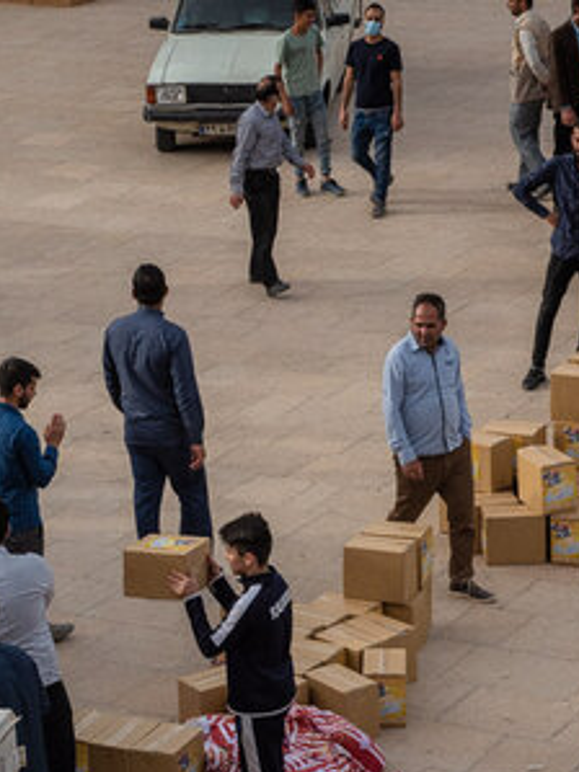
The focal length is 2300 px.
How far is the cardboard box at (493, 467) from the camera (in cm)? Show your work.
Opposite edges: (493, 432), (493, 494)
Real size ≈ 34.2 cm
Size in the image = 494 - 432 = 62 px
Depth = focal length × real size / size in the image = 2300 × 34.2 / 62 = 1268.7 cm
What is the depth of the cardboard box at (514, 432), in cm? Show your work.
Opposite edges: (480, 430), (546, 435)
Real size ≈ 37.0 cm
Size in the image = √((546 - 480)² + (435 - 430)²) = 66 px
Depth = focal length × real size / size in the image = 2300 × 37.0 / 66 = 1289.4 cm
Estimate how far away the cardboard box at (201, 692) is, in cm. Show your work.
Opposite edges: (222, 665), (179, 719)
Real size ≈ 31.0 cm
Size in the image = √((222 - 179)² + (719 - 665)²) = 69 px
Depth = focal length × real size / size in the image = 2300 × 31.0 / 69 = 1033.3 cm
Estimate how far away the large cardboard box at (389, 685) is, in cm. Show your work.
Opposite edges: (385, 647), (387, 727)
Real size ≈ 37.2 cm
Size in the image = √((387 - 385)² + (727 - 647)²) = 80 px
Depth = focal length × real size / size in the image = 2300 × 37.2 / 80 = 1069.5 cm
